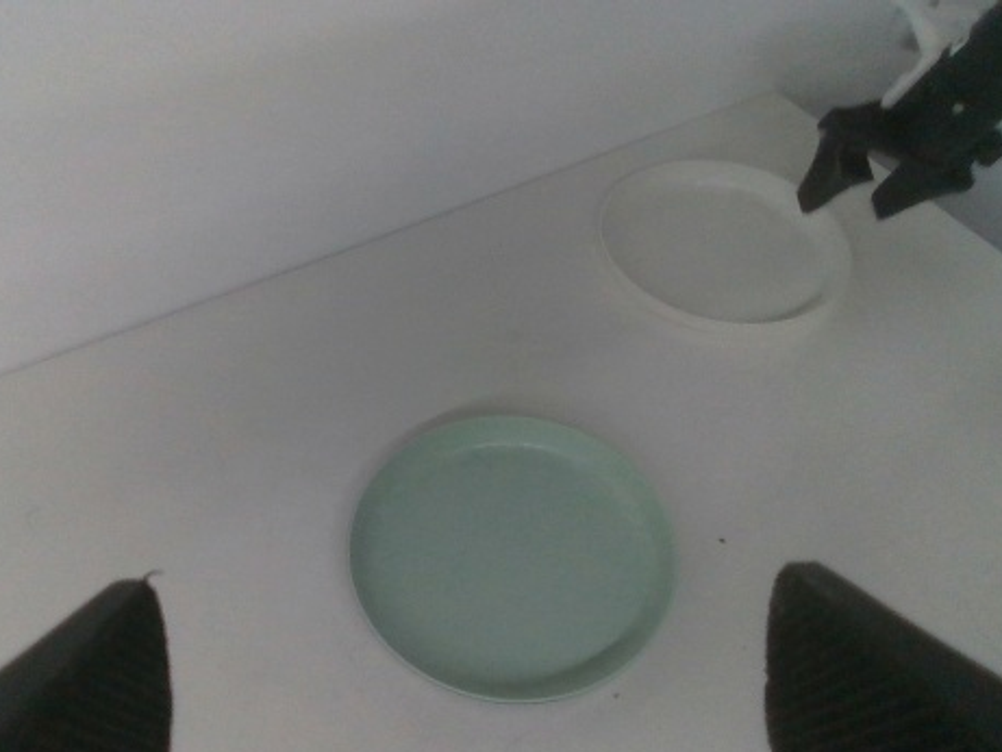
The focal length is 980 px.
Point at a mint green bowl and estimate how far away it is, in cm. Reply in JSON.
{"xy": [511, 546], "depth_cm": 58.7}
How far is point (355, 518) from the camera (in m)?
0.58
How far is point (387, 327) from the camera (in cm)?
71.5
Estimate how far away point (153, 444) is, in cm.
63.8
